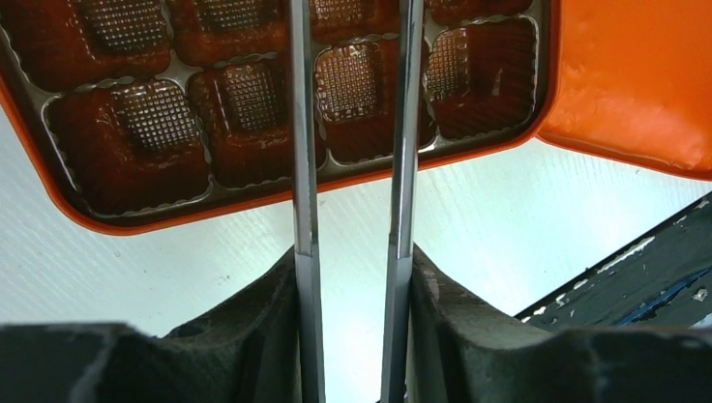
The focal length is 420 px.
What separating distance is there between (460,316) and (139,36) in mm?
155

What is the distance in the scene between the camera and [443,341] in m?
0.073

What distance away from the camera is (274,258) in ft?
0.738

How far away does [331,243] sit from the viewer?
0.229 meters

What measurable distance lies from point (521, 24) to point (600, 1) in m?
0.083

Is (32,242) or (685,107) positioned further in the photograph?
(685,107)

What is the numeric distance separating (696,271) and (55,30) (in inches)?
16.34

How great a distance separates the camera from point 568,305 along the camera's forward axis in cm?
29.7

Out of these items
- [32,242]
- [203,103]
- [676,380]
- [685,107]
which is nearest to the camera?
[676,380]

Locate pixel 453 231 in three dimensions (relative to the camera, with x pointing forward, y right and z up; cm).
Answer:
(24.6, 5.7, -1.8)

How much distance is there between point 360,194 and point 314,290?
12.0 centimetres

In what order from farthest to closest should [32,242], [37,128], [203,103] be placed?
[32,242]
[203,103]
[37,128]

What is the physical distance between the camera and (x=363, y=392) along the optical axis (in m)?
0.283

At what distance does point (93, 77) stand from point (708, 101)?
12.65 inches

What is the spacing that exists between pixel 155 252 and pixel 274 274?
12.7cm

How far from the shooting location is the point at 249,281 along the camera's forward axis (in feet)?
0.744

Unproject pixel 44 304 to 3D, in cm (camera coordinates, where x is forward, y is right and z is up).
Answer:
(20.5, -15.2, -5.1)

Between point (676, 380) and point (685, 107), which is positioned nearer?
point (676, 380)

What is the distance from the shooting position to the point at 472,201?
0.241 metres

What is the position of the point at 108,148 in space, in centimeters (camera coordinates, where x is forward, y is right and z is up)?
(15.4, -9.1, 2.0)

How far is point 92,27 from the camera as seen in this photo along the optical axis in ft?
0.504

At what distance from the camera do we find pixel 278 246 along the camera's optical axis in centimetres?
22.3

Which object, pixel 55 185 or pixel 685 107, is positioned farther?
pixel 685 107
